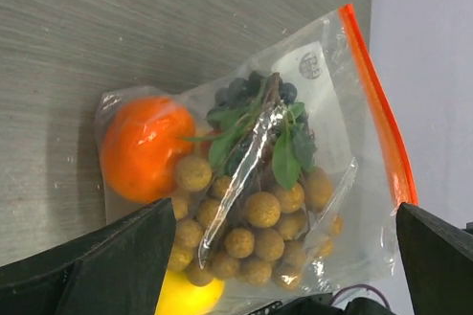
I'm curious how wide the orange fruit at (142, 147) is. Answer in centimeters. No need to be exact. Around 6 cm, I'd say.
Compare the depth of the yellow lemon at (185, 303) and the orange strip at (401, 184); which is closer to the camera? Should be the orange strip.
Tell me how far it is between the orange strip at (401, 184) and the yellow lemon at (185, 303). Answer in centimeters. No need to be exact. It's about 19 cm.
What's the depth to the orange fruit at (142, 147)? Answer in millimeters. About 271 mm from the camera.
